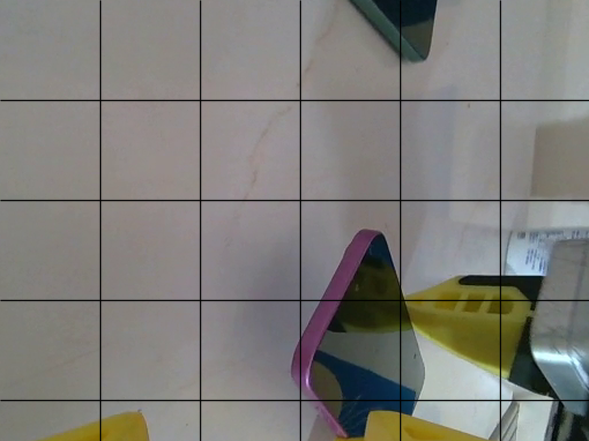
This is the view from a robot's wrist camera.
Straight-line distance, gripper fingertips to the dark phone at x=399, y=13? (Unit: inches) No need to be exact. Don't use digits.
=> Ten inches.
